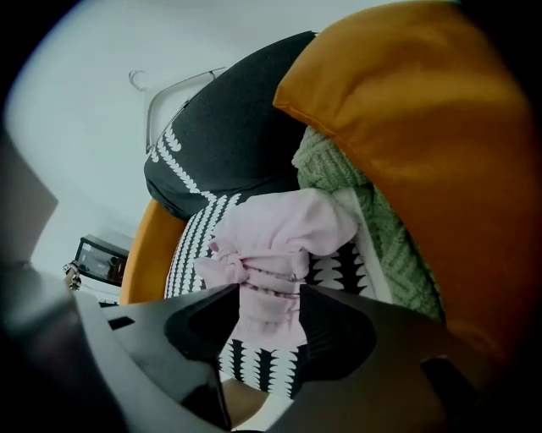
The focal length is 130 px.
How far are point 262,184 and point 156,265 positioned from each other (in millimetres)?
542

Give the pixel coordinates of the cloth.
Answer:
[279,246]

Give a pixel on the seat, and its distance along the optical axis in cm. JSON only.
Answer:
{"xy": [199, 237], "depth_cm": 40.1}

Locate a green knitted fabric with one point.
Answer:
[373,221]

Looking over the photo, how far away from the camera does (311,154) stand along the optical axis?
0.170m

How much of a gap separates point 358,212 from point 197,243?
44.1cm

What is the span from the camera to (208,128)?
26.9 centimetres

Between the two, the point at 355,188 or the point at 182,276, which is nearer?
the point at 355,188

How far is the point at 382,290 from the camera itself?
11.2 cm

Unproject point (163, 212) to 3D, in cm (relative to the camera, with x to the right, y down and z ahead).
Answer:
(-48.3, -2.7, 47.0)

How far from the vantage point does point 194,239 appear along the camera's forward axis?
413 mm

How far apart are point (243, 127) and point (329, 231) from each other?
29.2 cm

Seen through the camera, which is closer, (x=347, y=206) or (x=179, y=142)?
(x=347, y=206)

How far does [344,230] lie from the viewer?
0.434 feet

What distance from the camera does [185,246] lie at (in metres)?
0.426

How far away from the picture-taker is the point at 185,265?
0.367 m

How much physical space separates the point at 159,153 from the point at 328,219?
54.7cm

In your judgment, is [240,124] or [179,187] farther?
[179,187]

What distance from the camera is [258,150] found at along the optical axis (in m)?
0.303

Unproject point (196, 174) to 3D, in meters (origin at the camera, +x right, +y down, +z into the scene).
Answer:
(-0.252, -0.147, 0.379)
